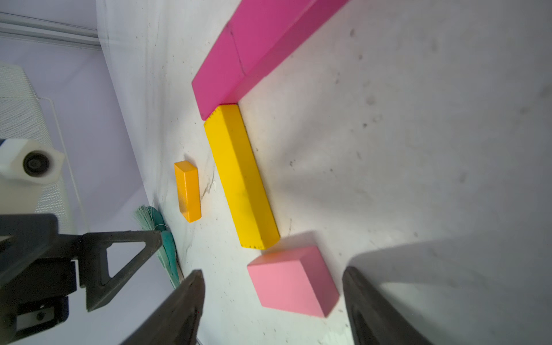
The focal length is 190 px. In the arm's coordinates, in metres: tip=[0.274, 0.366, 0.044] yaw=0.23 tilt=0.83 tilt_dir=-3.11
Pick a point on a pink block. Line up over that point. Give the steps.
Pink block: at (292, 282)
Spot straight below the gripper: (294, 262)
Offset right in the picture ≈ 0.000 m
Offset up in the picture ≈ -0.013 m
Picture right, in the arm's axes = (cos(yaw), sin(yaw)) = (cos(0.23), sin(0.23)) = (0.974, 0.228)
Picture up, in the arm's axes = (-sin(yaw), cos(yaw)) = (-0.228, 0.974)
Move = offset right · picture right + offset up · picture up = 0.000 · (0.974, 0.228) + (-0.013) · (-0.228, 0.974) = (0.003, -0.013) m
New position = tip + move = (0.274, 0.366) + (0.003, -0.013) = (0.277, 0.353) m
Length of the move = √(0.003² + (-0.013)²) = 0.013 m
Already lined up (within 0.02 m)? 0.013 < 0.02, so yes
